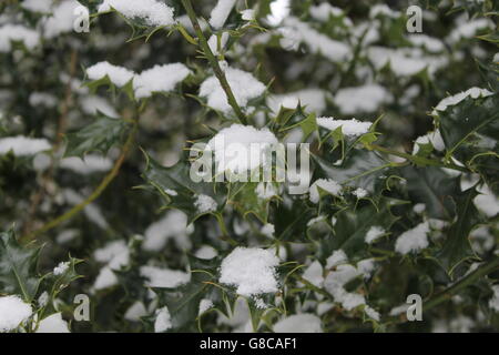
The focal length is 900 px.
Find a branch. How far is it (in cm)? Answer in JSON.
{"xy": [93, 193], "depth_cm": 74.1}
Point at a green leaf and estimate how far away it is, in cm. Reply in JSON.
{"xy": [460, 232], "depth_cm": 60.4}
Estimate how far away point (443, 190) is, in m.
0.639
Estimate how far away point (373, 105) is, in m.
0.779
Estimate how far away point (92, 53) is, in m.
0.853
